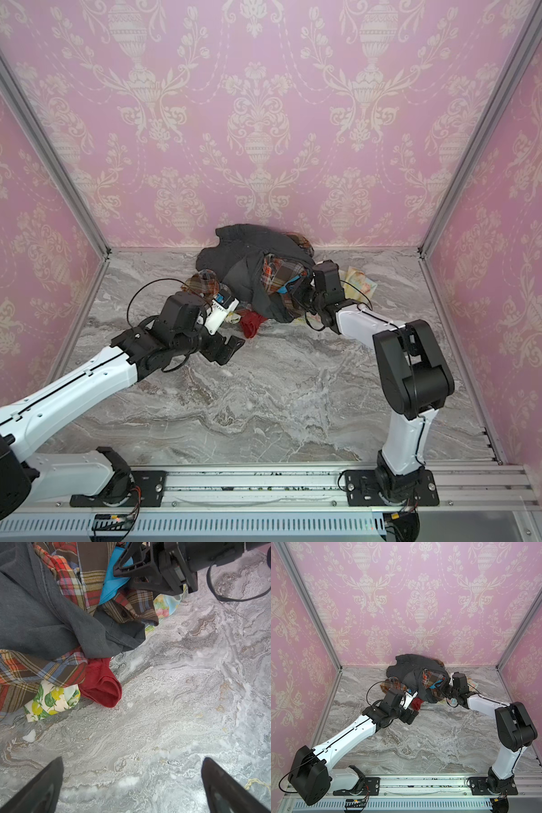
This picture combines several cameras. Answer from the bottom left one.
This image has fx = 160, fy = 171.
Hey, is the hand aimed at the small dark red cloth located at (102, 685) to within about 3.4 centimeters? Answer: no
Hey, is the hand aimed at the turquoise cloth located at (113, 578) to within about 5 centimeters? Answer: no
fingertips to the small dark red cloth located at (102, 685), forward component along the gripper's axis only, in cm? Just the number. Answer: 15.8
How far should I advance the hand so its fingertips are level with the turquoise cloth located at (113, 578), in cm? Just the number. Answer: 22.2
